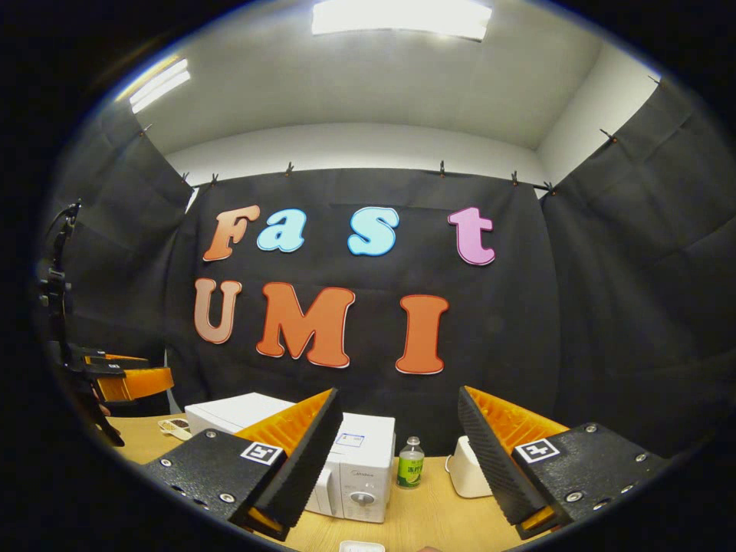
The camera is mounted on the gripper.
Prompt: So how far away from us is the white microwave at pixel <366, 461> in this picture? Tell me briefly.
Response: Somewhere near 28.9 centimeters.

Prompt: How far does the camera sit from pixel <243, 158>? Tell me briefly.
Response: Maybe 183.5 centimeters.

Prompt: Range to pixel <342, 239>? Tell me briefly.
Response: 91.0 centimeters.

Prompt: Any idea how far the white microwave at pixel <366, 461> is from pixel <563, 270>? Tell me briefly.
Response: I'd say 101.1 centimeters.

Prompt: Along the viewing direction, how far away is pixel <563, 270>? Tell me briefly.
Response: Estimated at 76.2 centimeters.

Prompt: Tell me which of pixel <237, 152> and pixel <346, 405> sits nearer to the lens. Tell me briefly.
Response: Pixel <346, 405> sits closer.

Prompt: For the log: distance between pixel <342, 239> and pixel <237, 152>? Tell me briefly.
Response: I'd say 201.1 centimeters.

